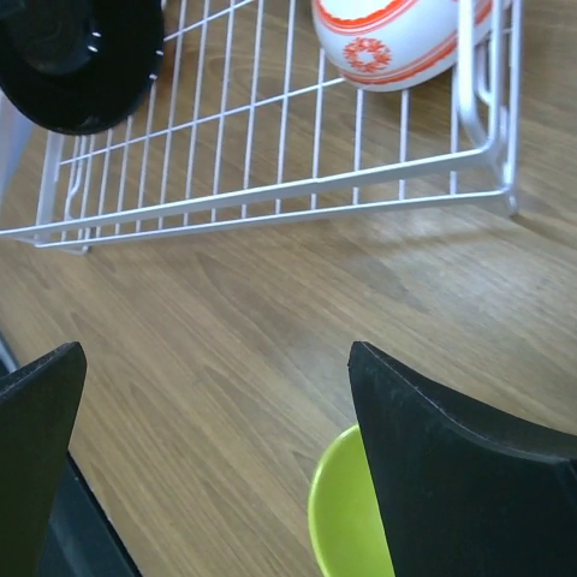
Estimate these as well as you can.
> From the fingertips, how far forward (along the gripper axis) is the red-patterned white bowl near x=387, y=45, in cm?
16.3 centimetres
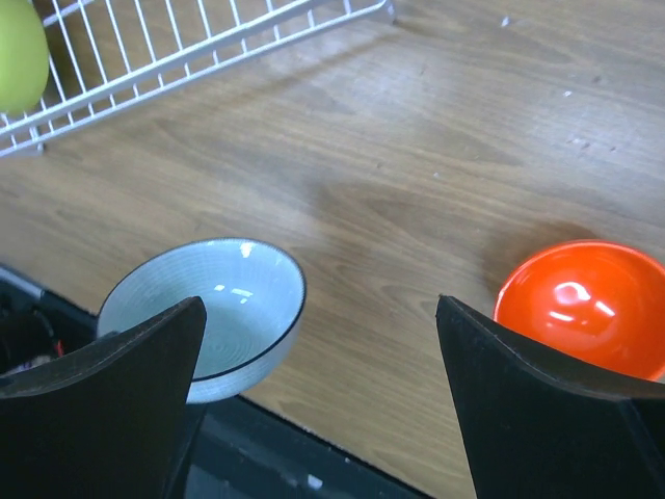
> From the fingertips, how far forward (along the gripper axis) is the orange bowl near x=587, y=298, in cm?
7.6 centimetres
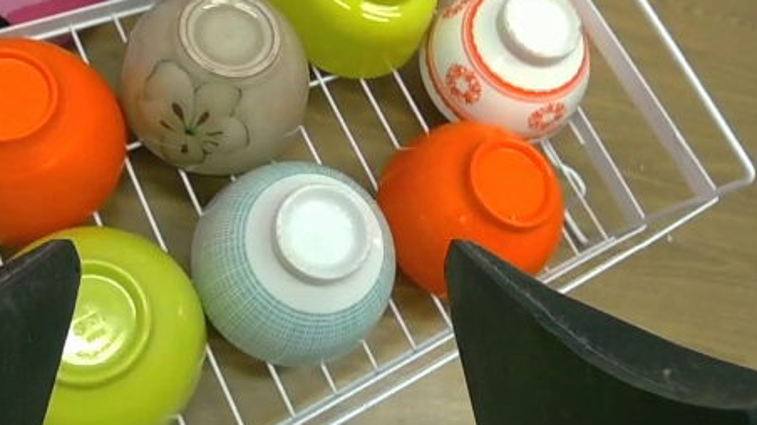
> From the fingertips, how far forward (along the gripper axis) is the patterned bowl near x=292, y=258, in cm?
8.3 centimetres
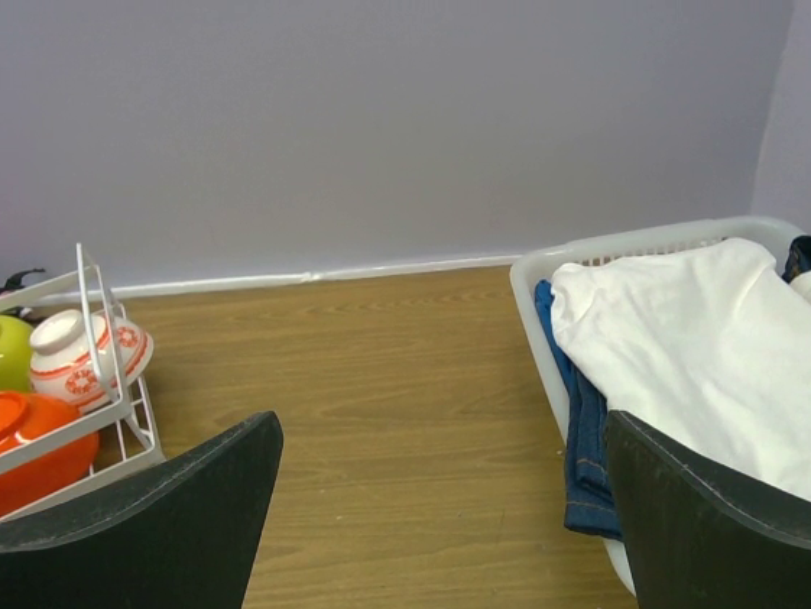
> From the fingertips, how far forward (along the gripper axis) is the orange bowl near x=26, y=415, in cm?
16.5 centimetres
